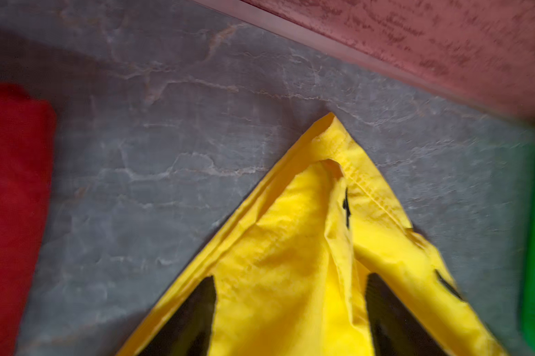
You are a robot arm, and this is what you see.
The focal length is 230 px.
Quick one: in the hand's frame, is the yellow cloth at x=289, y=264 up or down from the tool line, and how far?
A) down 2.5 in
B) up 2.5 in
A
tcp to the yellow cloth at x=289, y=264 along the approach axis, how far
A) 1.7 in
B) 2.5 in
B
